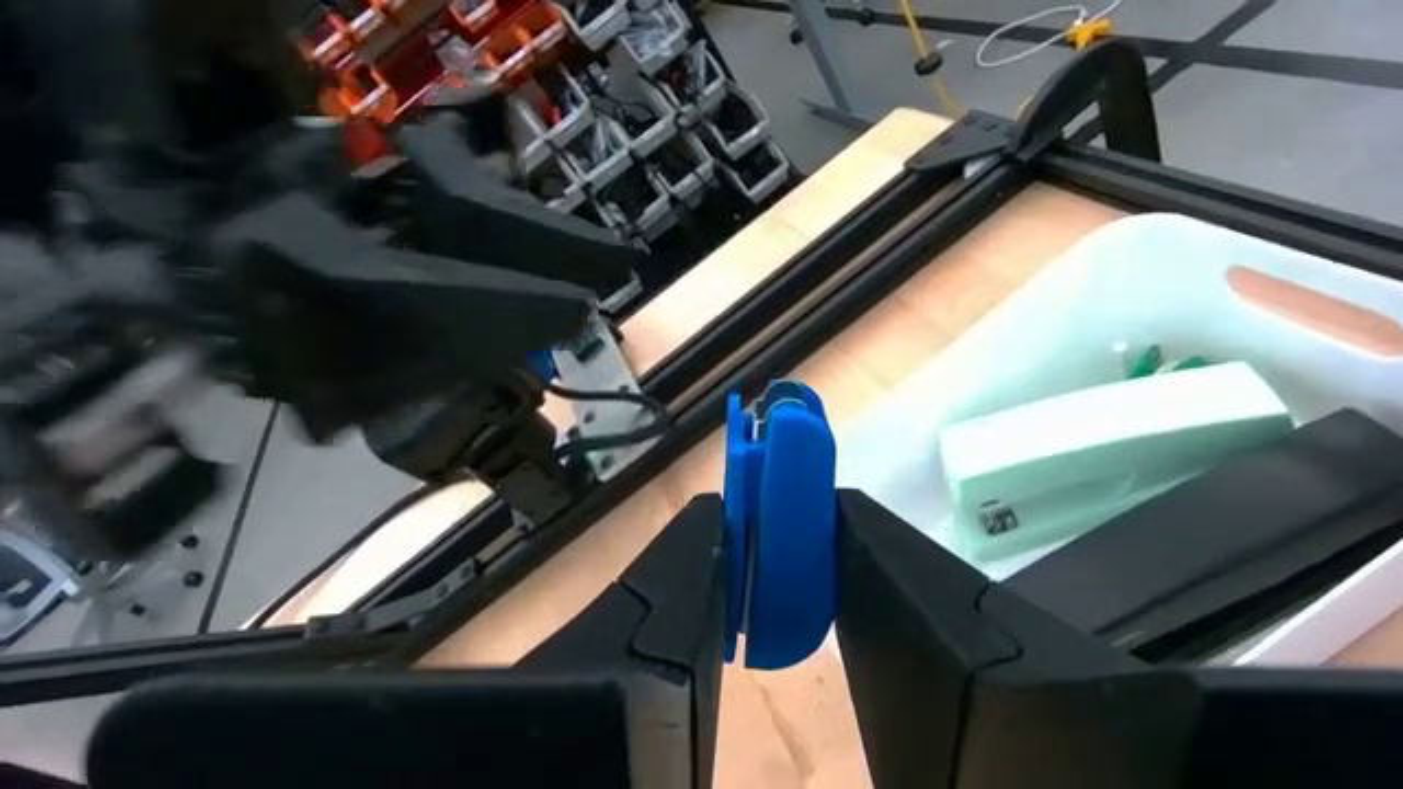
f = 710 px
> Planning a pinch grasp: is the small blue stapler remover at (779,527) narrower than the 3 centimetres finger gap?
yes
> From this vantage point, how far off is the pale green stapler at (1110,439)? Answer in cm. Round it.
24 centimetres from the camera.
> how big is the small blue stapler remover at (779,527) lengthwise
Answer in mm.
I make the small blue stapler remover at (779,527) about 39 millimetres.
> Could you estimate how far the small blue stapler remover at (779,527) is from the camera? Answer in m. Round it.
0.09 metres.
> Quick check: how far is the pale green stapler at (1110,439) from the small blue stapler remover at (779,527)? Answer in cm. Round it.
20 centimetres
